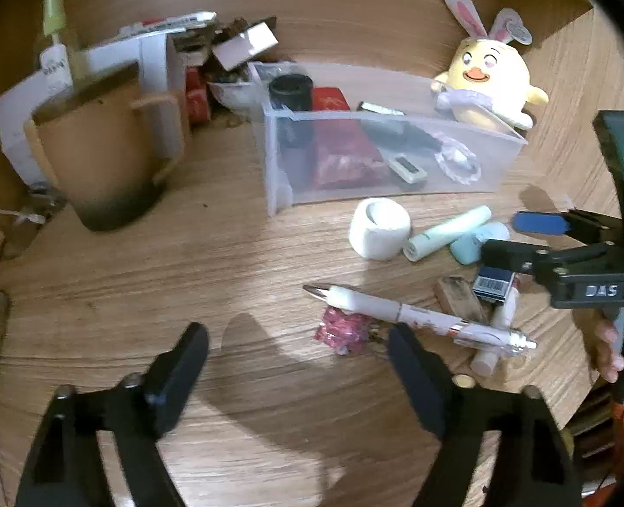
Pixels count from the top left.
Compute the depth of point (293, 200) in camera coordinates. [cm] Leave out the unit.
19.1
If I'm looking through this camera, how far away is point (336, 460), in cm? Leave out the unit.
9.6
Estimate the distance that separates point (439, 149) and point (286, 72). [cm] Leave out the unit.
17.9
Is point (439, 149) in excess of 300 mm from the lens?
Nope
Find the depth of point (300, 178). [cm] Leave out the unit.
17.5
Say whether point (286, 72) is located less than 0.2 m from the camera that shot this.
Nope
